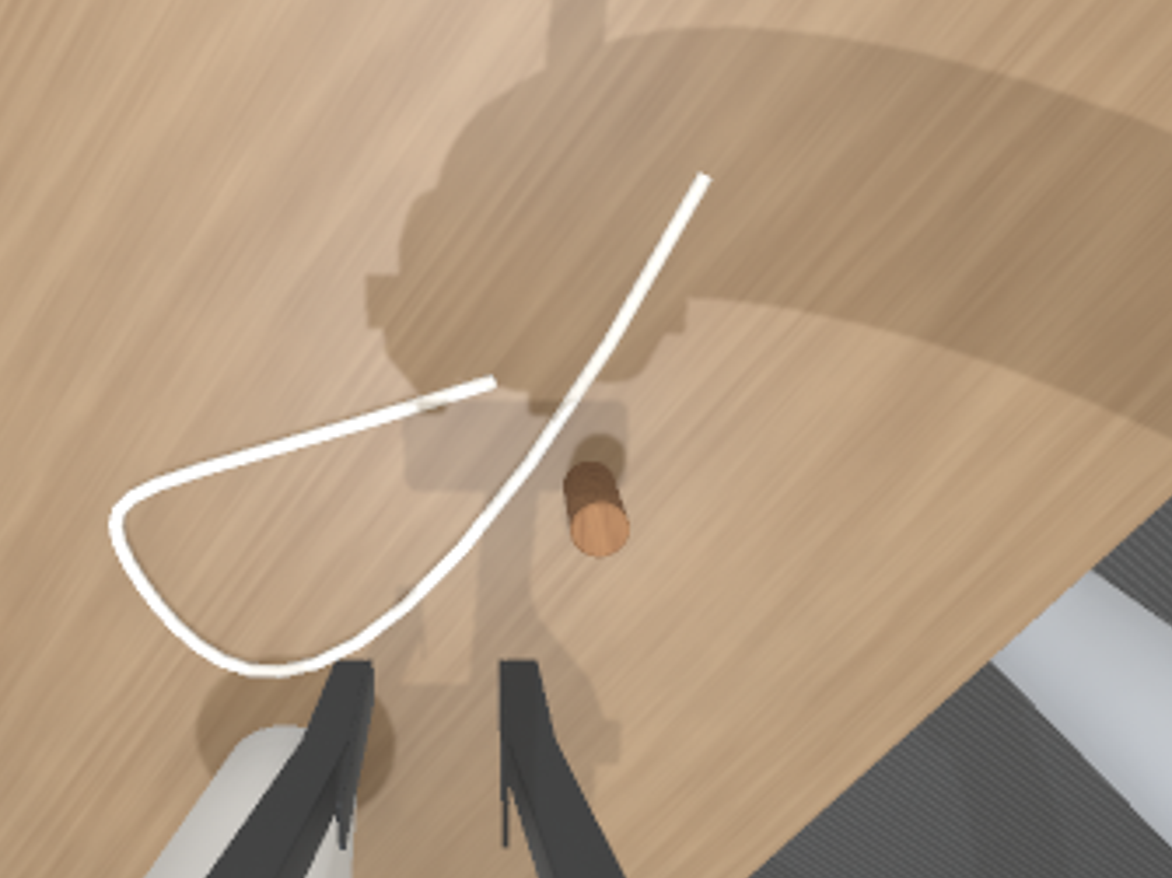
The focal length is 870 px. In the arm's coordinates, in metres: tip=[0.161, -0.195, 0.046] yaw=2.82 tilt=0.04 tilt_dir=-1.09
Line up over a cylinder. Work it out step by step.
Cylinder: at (596, 508)
Where the gripper would land: (464, 484)
Error right in the image: about 0.041 m
Error up in the image: about 0.007 m (measured parallel to the ground, though from here the point appears below the landing spot)
Image right, in the arm's axes = (cos(yaw), sin(yaw)) = (cos(2.82), sin(2.82)) = (-0.949, 0.316)
Image up, in the arm's axes = (-sin(yaw), cos(yaw)) = (-0.316, -0.949)
Move = error right * image right + error up * image up = 0.041 * (-0.949, 0.316) + 0.007 * (-0.316, -0.949) = (-0.041, 0.006) m
Goal = tip + move = (0.161, -0.195) + (-0.041, 0.006) = (0.120, -0.189) m
Distance to move = sqrt((-0.041)^2 + 0.006^2) = 0.041 m
Lined up to begin with (within 0.02 m)? 0.041 >= 0.02, so no
